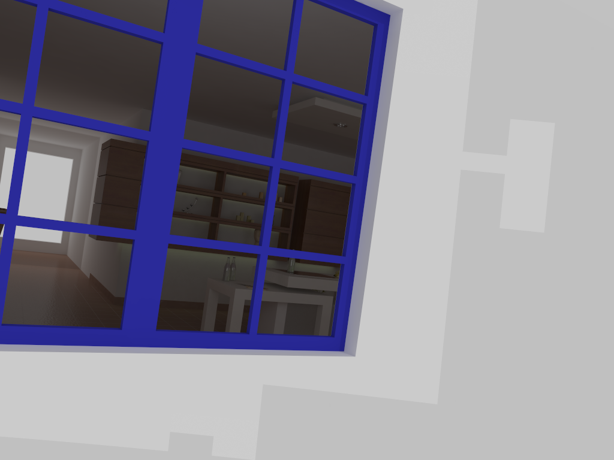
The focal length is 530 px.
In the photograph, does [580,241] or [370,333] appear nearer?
[370,333]

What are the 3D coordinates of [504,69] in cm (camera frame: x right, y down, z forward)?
(92, -75, 247)

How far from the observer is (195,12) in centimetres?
184

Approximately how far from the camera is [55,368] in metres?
1.61

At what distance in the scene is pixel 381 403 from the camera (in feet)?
7.30

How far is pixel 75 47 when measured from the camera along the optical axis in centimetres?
453

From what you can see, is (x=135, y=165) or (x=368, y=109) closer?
(x=368, y=109)

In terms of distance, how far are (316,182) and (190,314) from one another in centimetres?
253

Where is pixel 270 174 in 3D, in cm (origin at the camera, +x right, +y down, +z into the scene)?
(-14, -21, 203)

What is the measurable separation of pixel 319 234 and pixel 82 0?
4740 mm

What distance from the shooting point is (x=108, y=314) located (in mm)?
6010

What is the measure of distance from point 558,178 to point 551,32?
723 mm

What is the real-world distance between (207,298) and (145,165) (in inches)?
138

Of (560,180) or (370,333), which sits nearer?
(370,333)

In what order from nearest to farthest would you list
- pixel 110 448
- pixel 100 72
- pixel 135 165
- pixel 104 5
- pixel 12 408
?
pixel 12 408 < pixel 110 448 < pixel 104 5 < pixel 100 72 < pixel 135 165

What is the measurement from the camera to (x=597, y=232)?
9.46ft

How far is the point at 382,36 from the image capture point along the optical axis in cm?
223

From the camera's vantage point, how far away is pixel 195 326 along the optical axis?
6015 mm

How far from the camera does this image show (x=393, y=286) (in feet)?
7.30

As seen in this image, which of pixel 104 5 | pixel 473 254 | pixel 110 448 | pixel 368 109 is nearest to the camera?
pixel 110 448

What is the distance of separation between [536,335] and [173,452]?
185 centimetres

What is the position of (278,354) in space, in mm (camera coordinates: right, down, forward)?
(-107, 468, 2000)

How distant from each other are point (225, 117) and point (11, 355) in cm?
532
